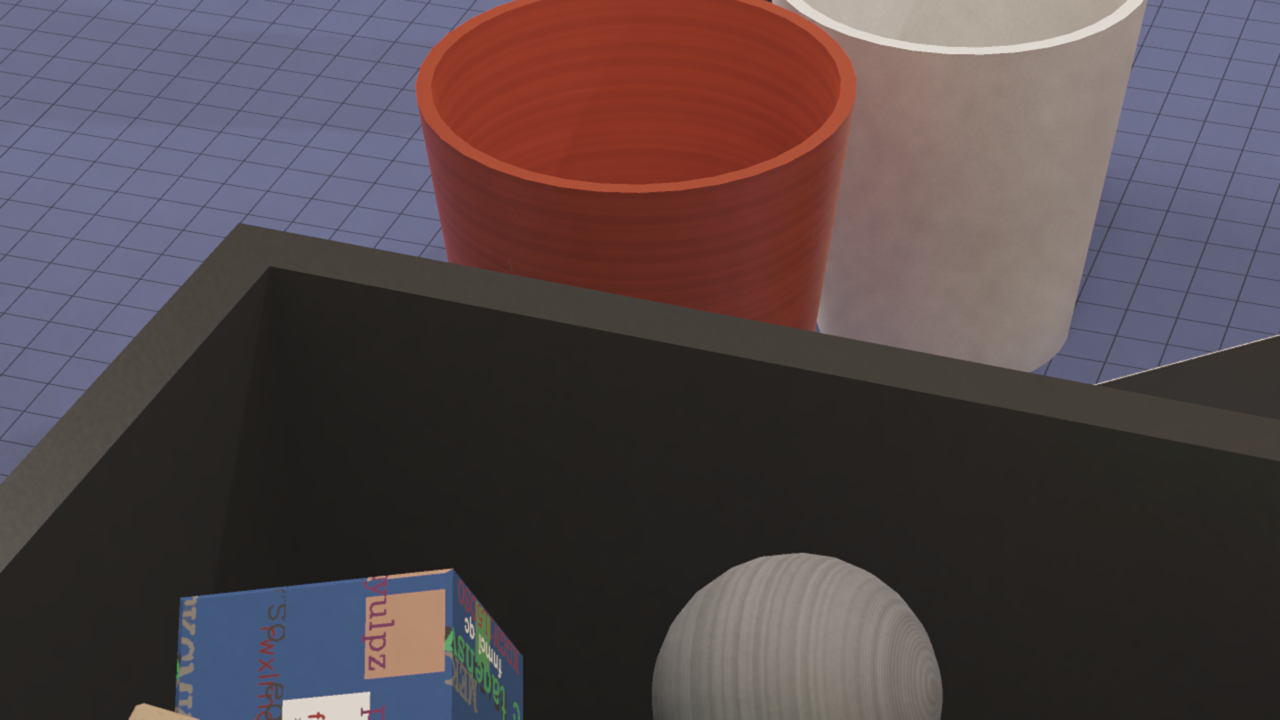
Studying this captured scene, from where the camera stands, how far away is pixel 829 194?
0.655 m

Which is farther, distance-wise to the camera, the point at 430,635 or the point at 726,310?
the point at 726,310

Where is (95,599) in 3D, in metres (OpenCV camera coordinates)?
(-0.085, 0.037, 0.530)

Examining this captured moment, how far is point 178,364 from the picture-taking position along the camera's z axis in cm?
54.4

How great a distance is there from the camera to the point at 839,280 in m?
0.749

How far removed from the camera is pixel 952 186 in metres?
0.717

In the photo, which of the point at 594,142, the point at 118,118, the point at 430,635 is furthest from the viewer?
the point at 118,118

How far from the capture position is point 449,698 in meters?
0.447

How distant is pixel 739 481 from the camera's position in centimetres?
55.8

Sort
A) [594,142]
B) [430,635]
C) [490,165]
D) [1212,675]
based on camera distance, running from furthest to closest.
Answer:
[594,142], [490,165], [1212,675], [430,635]

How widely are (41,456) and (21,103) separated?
14.13 inches

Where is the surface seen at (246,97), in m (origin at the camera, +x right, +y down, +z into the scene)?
(-0.100, -0.067, 0.868)

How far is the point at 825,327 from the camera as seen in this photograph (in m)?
0.766

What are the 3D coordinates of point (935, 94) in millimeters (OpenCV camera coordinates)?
(61, -55, 702)

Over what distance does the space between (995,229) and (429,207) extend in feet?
0.522

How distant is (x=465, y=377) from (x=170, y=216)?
0.879 feet

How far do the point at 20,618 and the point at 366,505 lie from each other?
95 mm

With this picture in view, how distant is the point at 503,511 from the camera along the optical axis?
579 millimetres

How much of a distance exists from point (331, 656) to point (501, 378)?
0.119 m

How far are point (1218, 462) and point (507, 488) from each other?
123mm

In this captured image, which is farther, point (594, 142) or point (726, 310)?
point (594, 142)

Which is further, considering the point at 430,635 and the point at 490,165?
the point at 490,165

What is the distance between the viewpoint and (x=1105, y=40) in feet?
2.316
